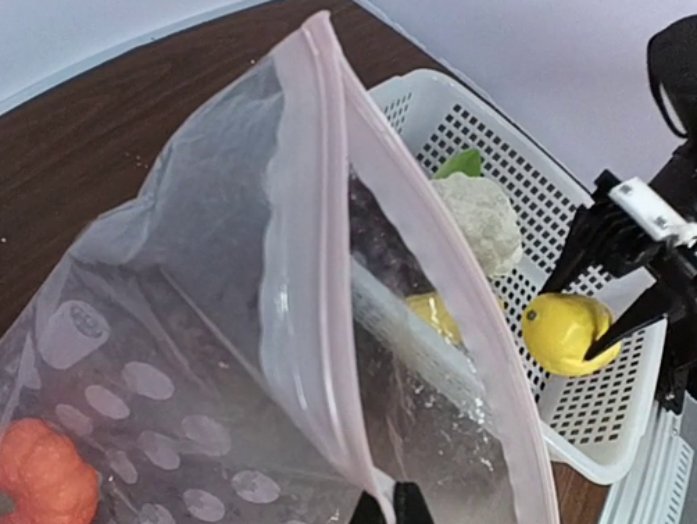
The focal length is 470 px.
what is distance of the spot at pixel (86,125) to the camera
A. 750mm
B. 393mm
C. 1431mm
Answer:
B
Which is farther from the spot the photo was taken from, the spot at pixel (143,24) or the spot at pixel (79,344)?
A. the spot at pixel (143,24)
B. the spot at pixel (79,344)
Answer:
A
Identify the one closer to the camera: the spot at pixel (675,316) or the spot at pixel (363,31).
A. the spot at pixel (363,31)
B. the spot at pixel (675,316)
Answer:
B
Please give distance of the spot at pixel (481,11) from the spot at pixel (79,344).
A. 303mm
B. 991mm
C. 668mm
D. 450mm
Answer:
C
